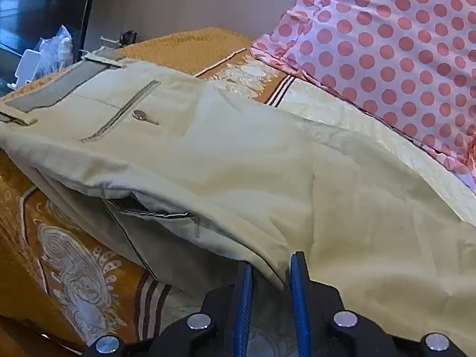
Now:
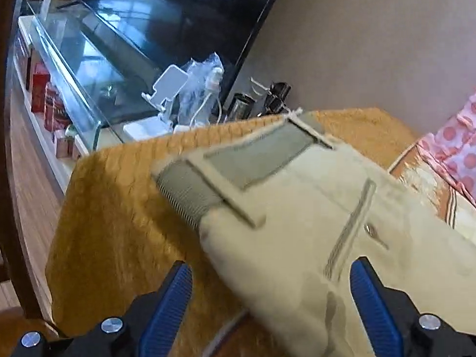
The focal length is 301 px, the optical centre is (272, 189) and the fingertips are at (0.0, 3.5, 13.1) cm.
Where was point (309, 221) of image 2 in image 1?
[79, 120]
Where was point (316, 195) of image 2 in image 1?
[90, 102]
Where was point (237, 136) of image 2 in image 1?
[45, 83]
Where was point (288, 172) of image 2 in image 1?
[72, 94]
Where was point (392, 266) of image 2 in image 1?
[159, 135]
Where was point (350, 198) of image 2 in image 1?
[123, 97]
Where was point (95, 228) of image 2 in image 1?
out of view
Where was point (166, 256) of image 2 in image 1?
out of view
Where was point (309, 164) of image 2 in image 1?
[93, 83]
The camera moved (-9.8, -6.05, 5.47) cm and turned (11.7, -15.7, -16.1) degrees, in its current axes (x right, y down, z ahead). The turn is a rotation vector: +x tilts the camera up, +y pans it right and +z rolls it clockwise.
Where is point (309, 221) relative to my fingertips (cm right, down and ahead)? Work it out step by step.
Match in image 1: (79, 120)
Lens distortion: too large to triangulate
Depth by eye ≈ 17.6 cm
Right of the camera = (x - centre x) * depth / focal length = (309 - 272) * 17.6 / 301 = 2.2 cm
Down from the camera = (y - centre y) * depth / focal length = (221 - 189) * 17.6 / 301 = 1.9 cm
From the fingertips = (right, down, depth) - fingertips = (2.2, 1.9, 17.6) - (0.0, 3.5, 13.1) = (2.2, -1.6, 4.5) cm
Is that point where the fingertips would close? no
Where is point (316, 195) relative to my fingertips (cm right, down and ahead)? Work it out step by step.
Match in image 1: (90, 102)
Lens distortion: too large to triangulate
Depth by eye ≈ 20.3 cm
Right of the camera = (x - centre x) * depth / focal length = (316 - 272) * 20.3 / 301 = 3.0 cm
Down from the camera = (y - centre y) * depth / focal length = (195 - 189) * 20.3 / 301 = 0.4 cm
From the fingertips = (right, down, depth) - fingertips = (3.0, 0.4, 20.3) - (0.0, 3.5, 13.1) = (3.0, -3.1, 7.2) cm
Is that point where the fingertips would close? no
